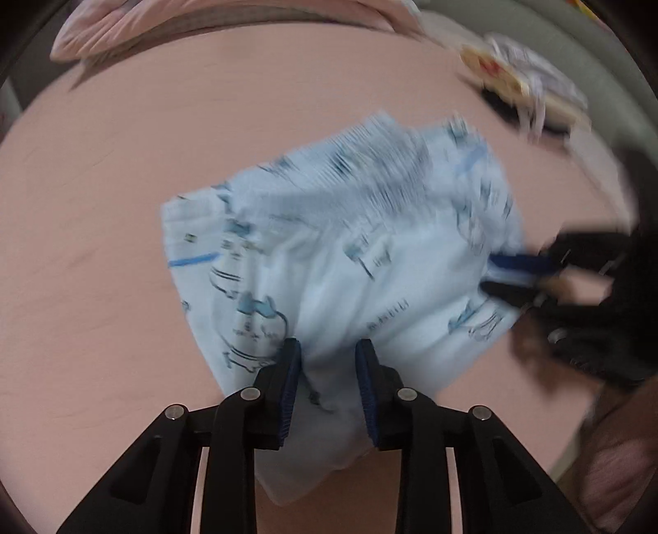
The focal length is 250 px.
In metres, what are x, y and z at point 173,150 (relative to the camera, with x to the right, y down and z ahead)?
(-0.160, -0.130, 0.202)

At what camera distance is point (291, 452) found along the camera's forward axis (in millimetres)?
120

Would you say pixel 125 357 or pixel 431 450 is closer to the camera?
pixel 431 450

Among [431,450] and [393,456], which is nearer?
[431,450]

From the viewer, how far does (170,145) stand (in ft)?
0.670

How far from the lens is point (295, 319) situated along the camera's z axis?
0.142m

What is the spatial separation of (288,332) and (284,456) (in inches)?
3.01

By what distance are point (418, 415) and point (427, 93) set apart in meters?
0.425

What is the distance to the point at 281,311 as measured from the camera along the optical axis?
0.464 feet

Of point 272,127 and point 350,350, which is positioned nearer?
point 350,350

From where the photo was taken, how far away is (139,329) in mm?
140

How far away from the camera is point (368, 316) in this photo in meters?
0.147

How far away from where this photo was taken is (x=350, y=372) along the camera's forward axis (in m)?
0.139

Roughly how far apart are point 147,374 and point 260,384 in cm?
11.0

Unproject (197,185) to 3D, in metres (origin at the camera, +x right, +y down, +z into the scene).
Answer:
(-0.113, -0.078, 0.188)

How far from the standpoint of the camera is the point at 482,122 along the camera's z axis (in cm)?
29.9

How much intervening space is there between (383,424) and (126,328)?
7.05 inches

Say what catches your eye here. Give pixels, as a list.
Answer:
- light blue garment (350, 255)
- pinkish table (123, 164)
